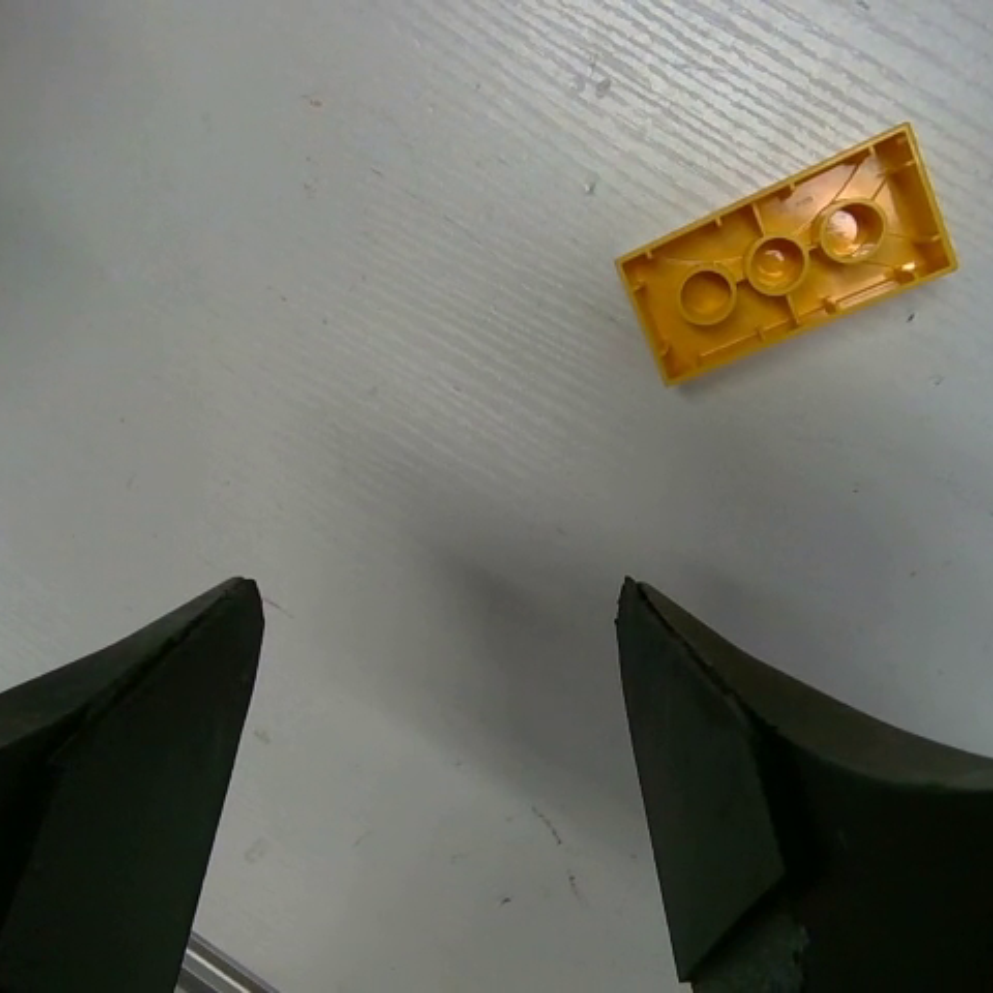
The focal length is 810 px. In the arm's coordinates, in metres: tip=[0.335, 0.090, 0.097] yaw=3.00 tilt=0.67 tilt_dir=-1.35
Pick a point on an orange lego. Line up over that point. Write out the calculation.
Orange lego: at (840, 236)
Spot straight below the gripper: (531, 490)
Error right in the picture ≈ 0.070 m
Error up in the picture ≈ 0.067 m
Picture right, in the arm's axes = (cos(yaw), sin(yaw)) = (cos(3.00), sin(3.00)) = (-0.990, 0.141)
Picture up, in the arm's axes = (-sin(yaw), cos(yaw)) = (-0.141, -0.990)
Move = error right · picture right + error up · picture up = 0.070 · (-0.990, 0.141) + 0.067 · (-0.141, -0.990) = (-0.079, -0.056) m
Goal = tip + move = (0.335, 0.090) + (-0.079, -0.056) = (0.256, 0.034) m
Length of the move = √((-0.079)² + (-0.056)²) = 0.097 m
Already lined up (within 0.02 m)? 0.097 ≥ 0.02, so no
